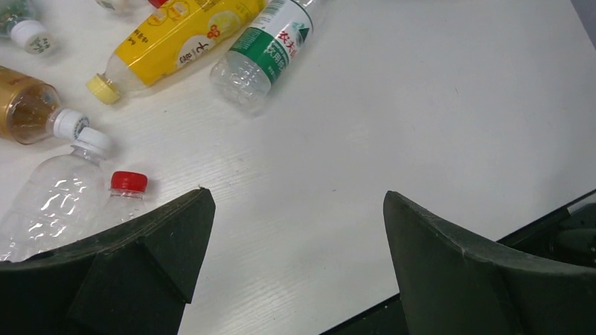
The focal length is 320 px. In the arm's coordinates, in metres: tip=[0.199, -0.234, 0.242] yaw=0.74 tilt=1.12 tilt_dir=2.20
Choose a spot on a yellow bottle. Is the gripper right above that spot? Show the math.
Yellow bottle: at (218, 4)
Where the gripper would land: (261, 218)
Gap right in the image ≈ -0.059 m
Gap up in the image ≈ 0.220 m
Image right, in the arm's axes = (cos(yaw), sin(yaw)) = (cos(0.74), sin(0.74)) = (0.738, 0.674)
Image up, in the arm's axes = (-sin(yaw), cos(yaw)) = (-0.674, 0.738)
Move = gap right · image right + gap up · image up = -0.059 · (0.738, 0.674) + 0.220 · (-0.674, 0.738) = (-0.192, 0.123) m
Target = tip + move = (0.199, -0.234) + (-0.192, 0.123) = (0.007, -0.111) m
Length of the move = √((-0.192)² + 0.123²) = 0.228 m
Lined up (within 0.02 m)? 0.228 ≥ 0.02, so no
